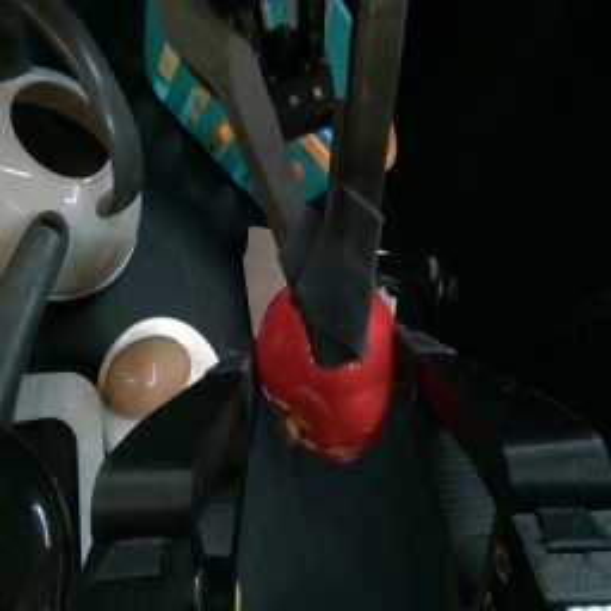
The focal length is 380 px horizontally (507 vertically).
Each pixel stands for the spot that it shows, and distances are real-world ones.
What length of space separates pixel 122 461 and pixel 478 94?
645mm

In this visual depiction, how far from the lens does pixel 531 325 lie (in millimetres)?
535

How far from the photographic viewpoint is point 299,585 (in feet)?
1.174

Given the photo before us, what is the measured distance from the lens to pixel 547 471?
70mm

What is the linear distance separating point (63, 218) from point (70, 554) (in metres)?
0.149

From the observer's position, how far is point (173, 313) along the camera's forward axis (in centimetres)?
34.9

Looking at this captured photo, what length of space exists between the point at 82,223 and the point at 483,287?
21.57 inches

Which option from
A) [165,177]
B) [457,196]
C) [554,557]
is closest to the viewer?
[554,557]

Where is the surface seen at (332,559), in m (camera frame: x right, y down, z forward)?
(0.029, 0.200, 0.392)

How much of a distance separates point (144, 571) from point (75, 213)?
0.770 ft

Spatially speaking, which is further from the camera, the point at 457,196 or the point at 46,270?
the point at 457,196

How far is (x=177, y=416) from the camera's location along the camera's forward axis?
0.093m

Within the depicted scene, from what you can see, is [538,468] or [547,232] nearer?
[538,468]

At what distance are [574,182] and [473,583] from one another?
1.722ft

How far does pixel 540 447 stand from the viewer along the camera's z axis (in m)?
0.072

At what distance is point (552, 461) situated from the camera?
70mm

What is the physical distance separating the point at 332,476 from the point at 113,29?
458 mm

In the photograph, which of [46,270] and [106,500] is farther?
[46,270]

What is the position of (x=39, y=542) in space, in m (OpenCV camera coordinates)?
(-0.129, 0.086, 0.180)

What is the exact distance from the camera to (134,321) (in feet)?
1.058

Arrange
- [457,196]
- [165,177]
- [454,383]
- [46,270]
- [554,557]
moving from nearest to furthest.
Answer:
1. [554,557]
2. [454,383]
3. [46,270]
4. [165,177]
5. [457,196]

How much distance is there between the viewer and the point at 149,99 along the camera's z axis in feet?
1.384

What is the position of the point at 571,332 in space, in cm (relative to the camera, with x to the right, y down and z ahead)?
(35.5, 2.6, 49.4)
